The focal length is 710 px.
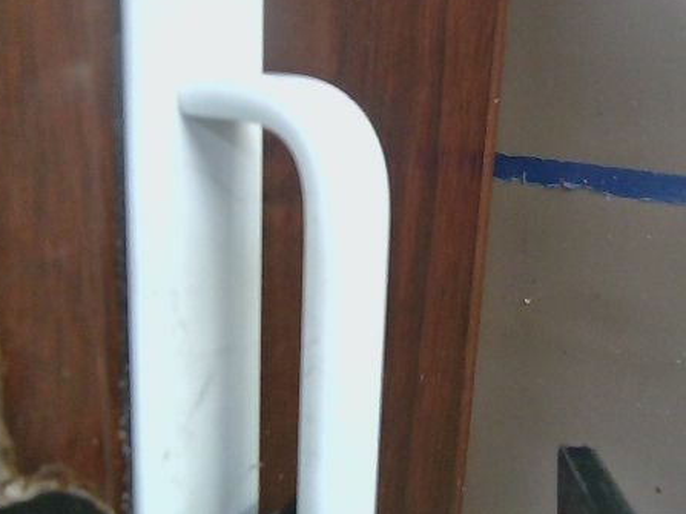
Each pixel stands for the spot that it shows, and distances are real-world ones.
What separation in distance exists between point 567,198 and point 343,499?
0.16 metres

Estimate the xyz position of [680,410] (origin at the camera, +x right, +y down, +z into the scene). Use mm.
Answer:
(114, 52, 235)

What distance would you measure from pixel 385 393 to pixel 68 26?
140mm

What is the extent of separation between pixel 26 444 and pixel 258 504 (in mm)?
58

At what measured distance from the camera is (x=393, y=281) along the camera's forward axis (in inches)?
8.03

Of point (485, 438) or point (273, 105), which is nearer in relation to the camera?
point (273, 105)

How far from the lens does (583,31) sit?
23.2 centimetres

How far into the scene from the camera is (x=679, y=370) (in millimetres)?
233

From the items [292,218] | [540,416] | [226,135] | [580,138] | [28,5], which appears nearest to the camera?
[28,5]

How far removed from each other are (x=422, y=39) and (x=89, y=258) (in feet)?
0.38

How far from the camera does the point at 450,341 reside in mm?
246

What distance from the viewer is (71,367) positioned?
0.12 meters

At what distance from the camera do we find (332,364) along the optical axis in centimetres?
10.9

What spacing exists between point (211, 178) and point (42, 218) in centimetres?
3.0

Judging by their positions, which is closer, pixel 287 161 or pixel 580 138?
pixel 287 161

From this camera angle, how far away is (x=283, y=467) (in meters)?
0.16

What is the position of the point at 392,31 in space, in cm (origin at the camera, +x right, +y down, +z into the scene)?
(1.3, -5.8, 18.0)

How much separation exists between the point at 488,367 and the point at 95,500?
0.581ft

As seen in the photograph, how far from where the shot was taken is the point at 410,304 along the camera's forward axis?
0.704 feet

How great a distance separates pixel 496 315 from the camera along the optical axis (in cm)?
26.9

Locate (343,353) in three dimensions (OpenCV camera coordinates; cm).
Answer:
(0.0, 1.5, 10.9)

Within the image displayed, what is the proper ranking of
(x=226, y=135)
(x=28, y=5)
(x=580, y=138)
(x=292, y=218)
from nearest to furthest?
1. (x=28, y=5)
2. (x=226, y=135)
3. (x=292, y=218)
4. (x=580, y=138)

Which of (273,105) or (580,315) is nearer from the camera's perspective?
(273,105)
